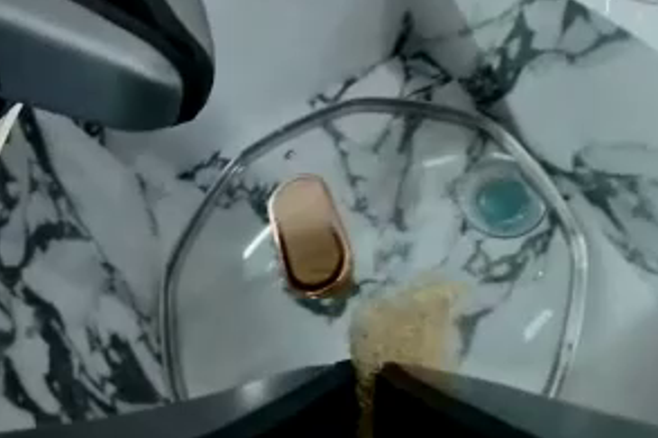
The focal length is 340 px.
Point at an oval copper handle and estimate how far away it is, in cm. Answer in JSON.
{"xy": [306, 225], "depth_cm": 17.2}
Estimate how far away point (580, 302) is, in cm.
18.1
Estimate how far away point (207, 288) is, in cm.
25.3
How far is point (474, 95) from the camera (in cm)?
28.2
